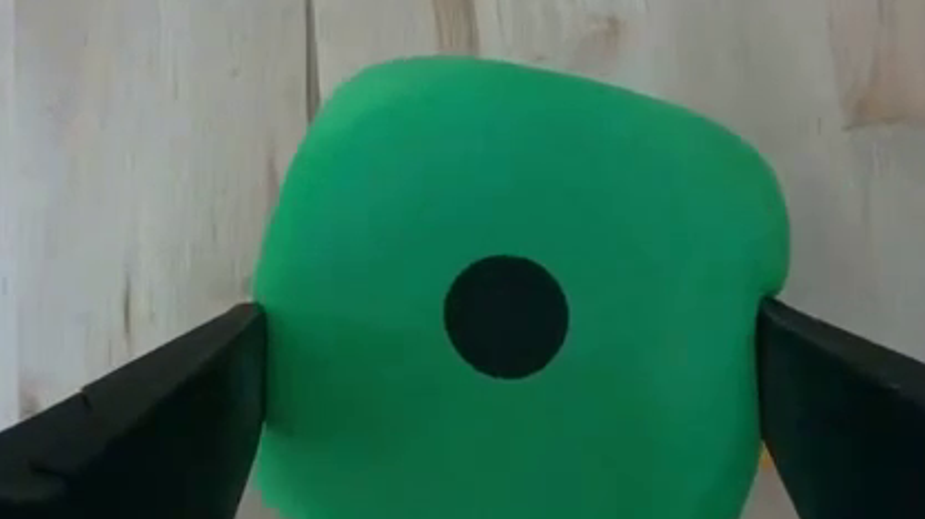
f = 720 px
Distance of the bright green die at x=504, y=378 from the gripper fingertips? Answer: 0.6 in
